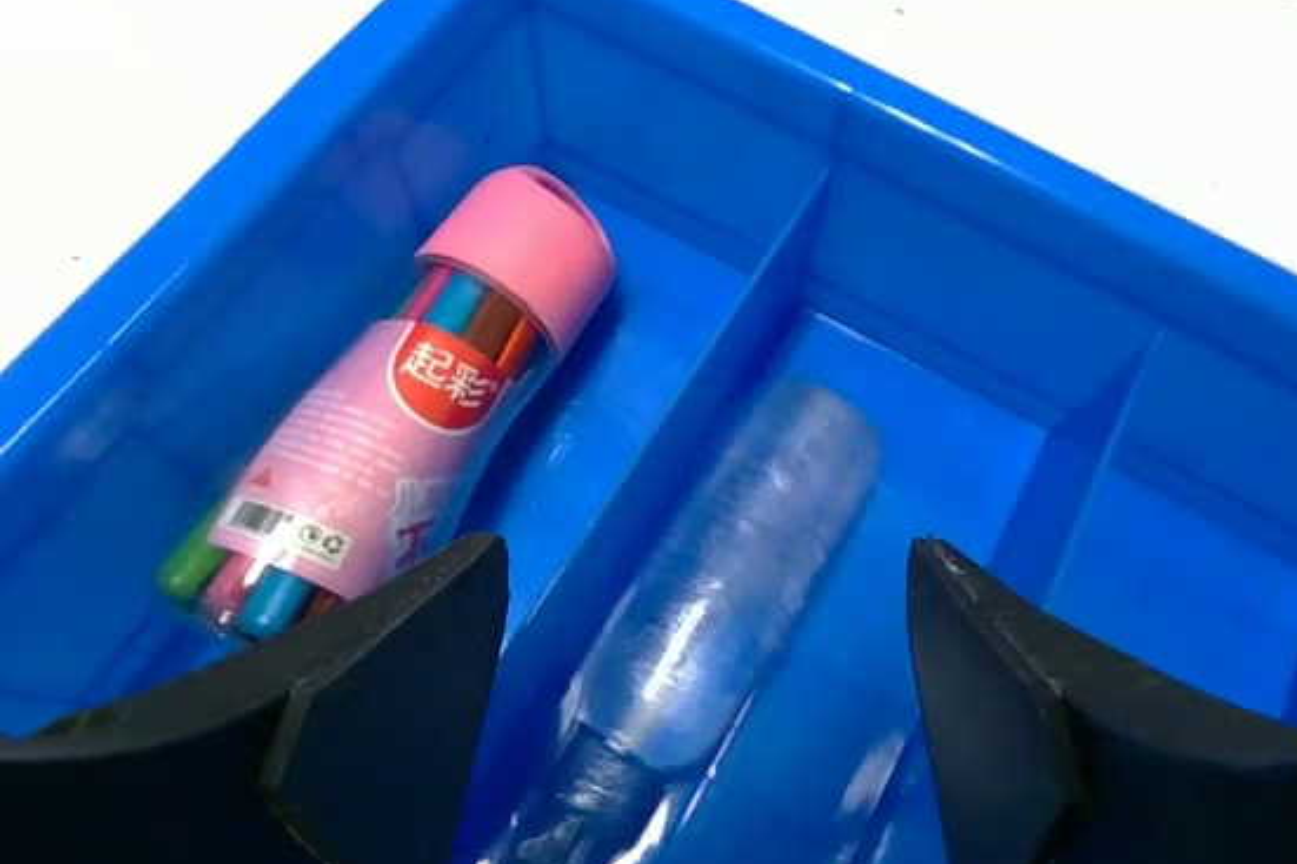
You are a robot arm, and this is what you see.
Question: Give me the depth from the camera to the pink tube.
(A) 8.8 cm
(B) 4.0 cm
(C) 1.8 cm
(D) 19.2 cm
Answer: (D)

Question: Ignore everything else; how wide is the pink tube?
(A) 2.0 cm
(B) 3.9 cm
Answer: (B)

